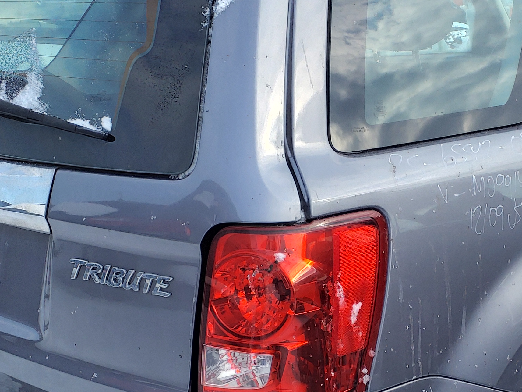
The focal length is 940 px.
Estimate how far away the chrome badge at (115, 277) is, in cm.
141.2
